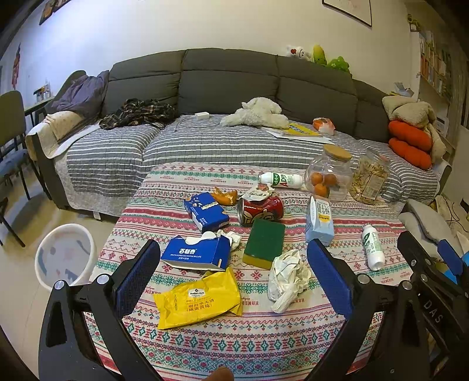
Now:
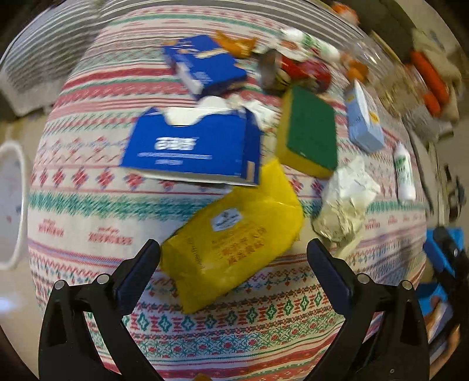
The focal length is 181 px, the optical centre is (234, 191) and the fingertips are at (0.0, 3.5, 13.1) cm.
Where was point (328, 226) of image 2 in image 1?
[274, 293]
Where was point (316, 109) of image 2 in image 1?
[269, 230]
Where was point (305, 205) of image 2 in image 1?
[263, 285]
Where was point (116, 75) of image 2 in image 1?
[159, 213]
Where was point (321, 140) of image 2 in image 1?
[270, 247]
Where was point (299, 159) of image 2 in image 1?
[253, 259]
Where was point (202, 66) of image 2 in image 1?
[203, 215]
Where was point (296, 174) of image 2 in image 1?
[257, 269]
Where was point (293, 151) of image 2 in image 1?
[248, 255]
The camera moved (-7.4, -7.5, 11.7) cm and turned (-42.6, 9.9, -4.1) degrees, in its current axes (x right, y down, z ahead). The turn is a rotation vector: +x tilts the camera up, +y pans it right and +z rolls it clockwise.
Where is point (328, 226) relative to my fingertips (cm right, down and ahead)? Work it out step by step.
Same point in image 1: (274, 293)
Lens distortion: large, but it mostly cancels out here
With the camera's turn undone = (274, 293) rotated by (42.6, -9.9, 4.1) degrees = (236, 149)
Disparity in x = 236 − 328 = -92 px
Pixels from centre = 236 − 234 = 2 px
Depth = (focal length × move right − pixels from centre × move ahead) ÷ disparity = (181 × (-7.4) − 2 × 11.7) ÷ (-92) = (-1339.4 − 23.4) ÷ (-92) = -1362.8 ÷ (-92) = 14.8 cm
Right of the camera ≈ 8.6 cm
Down from the camera ≈ 3.2 cm
From the fingertips = (right, down, depth) − fingertips = (8.6, 3.2, 14.8) − (0.0, 3.5, 13.1) = (8.6, -0.3, 1.7) cm
Between the fingers? no
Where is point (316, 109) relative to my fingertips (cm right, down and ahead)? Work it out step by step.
Same point in image 1: (269, 230)
Lens distortion: too large to triangulate
Depth ≈ 15.8 cm
Right of the camera ≈ 8.4 cm
Down from the camera ≈ -8.4 cm
From the fingertips = (right, down, depth) − fingertips = (8.4, -8.4, 15.8) − (0.0, 3.5, 13.1) = (8.4, -11.9, 2.7) cm
Between the fingers? no
